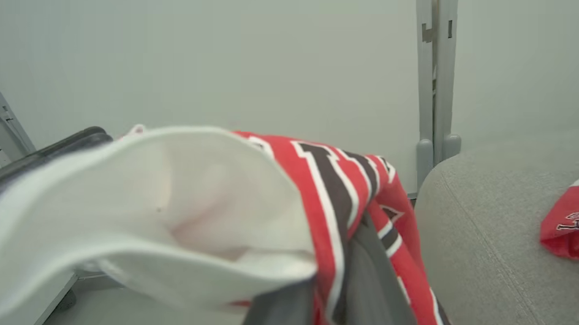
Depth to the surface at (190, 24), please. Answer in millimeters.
624mm
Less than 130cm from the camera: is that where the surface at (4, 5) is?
Yes
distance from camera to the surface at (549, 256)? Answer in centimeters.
25.5cm
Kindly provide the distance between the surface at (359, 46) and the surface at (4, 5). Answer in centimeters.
72.8cm
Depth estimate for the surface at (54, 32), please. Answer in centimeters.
64.8cm
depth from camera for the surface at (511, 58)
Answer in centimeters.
60.1cm
